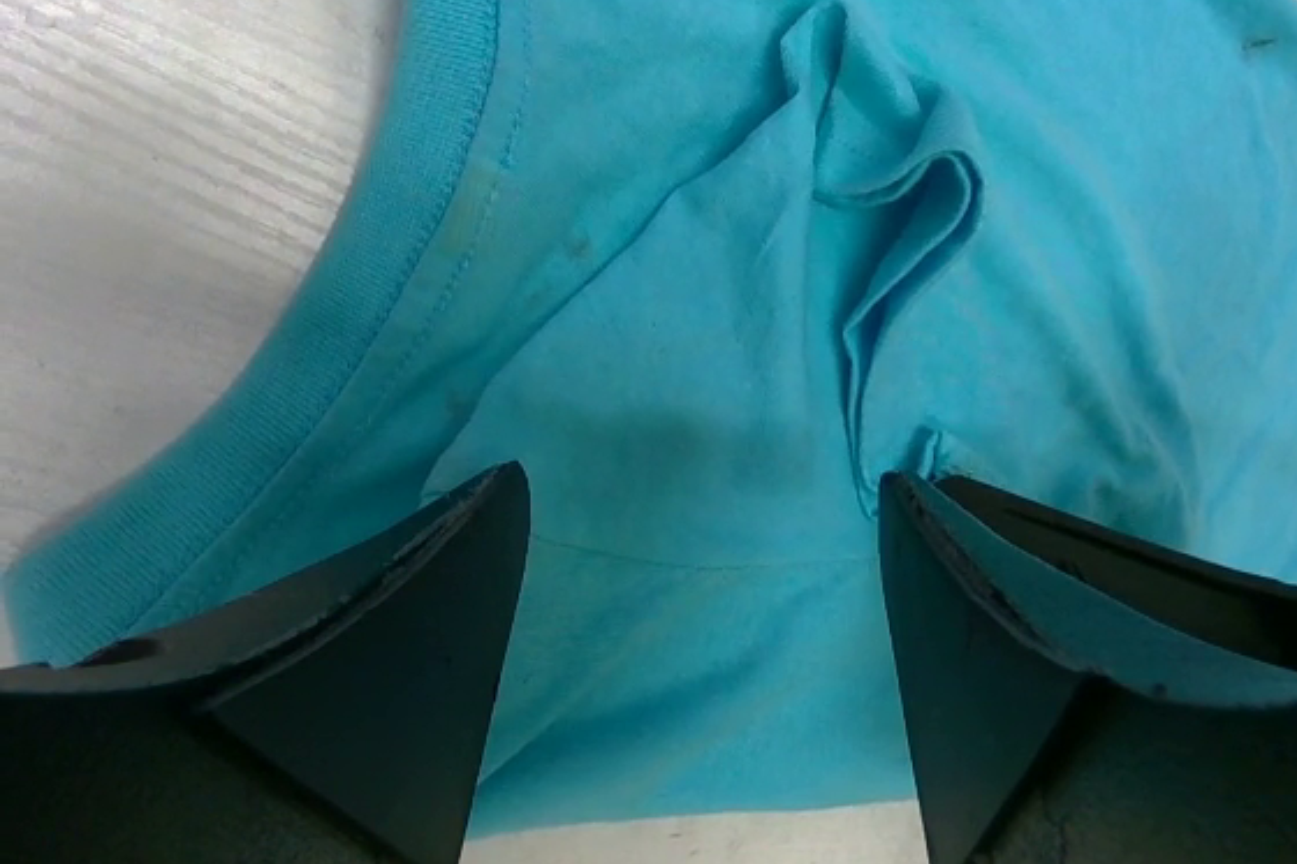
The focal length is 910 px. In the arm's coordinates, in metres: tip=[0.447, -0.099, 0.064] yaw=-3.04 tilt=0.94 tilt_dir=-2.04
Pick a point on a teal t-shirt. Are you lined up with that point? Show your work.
Teal t-shirt: at (1043, 230)
Spot straight below the gripper: (597, 443)
Offset right in the picture ≈ 0.138 m
Offset up in the picture ≈ 0.044 m
Picture right, in the arm's axes = (cos(yaw), sin(yaw)) = (cos(-3.04), sin(-3.04)) = (-0.995, -0.101)
Picture up, in the arm's axes = (-sin(yaw), cos(yaw)) = (0.101, -0.995)
Move = offset right × picture right + offset up × picture up = 0.138 × (-0.995, -0.101) + 0.044 × (0.101, -0.995) = (-0.133, -0.058) m
Goal = tip + move = (0.447, -0.099) + (-0.133, -0.058) = (0.314, -0.157) m
Distance to move = √((-0.133)² + (-0.058)²) = 0.145 m
Lined up (within 0.02 m)? 0.145 ≥ 0.02, so no
